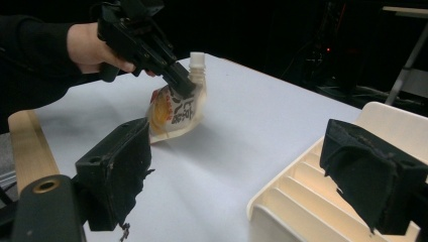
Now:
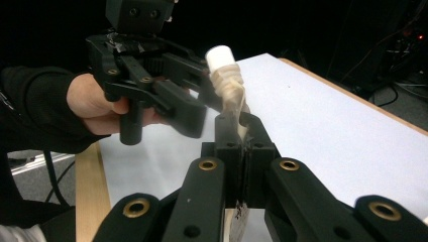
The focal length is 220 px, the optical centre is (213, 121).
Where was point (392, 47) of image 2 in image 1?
[309, 57]
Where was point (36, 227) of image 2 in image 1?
out of view
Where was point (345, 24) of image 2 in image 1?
[272, 38]
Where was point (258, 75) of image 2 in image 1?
hidden
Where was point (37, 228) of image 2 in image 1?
out of view
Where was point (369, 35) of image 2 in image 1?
[291, 46]
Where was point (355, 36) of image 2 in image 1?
[281, 48]
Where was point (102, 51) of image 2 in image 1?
moved
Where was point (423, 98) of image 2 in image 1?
[338, 97]
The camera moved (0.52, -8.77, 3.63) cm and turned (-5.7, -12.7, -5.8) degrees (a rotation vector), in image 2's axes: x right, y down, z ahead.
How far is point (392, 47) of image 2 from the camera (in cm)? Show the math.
In image 1: (309, 57)
Lens distortion: small
Without the rotation = (309, 57) rotated by (5.7, 12.7, 5.8) degrees = (388, 36)
Parallax in y = 36 - 47 = -11 px
Pixels from centre = 36 - 121 = -85 px
Depth = (focal length × move down - pixels from centre × move ahead) / parallax = (220 × (-8.77) - (-85) × 3.63) / (-11) = (-1929.4 - (-308.55)) / (-11) = -1620.85 / (-11) = 147.3 cm
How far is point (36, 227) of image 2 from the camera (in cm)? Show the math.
In image 1: out of view, so can't triangulate
Depth by eye ≈ 33.2 cm
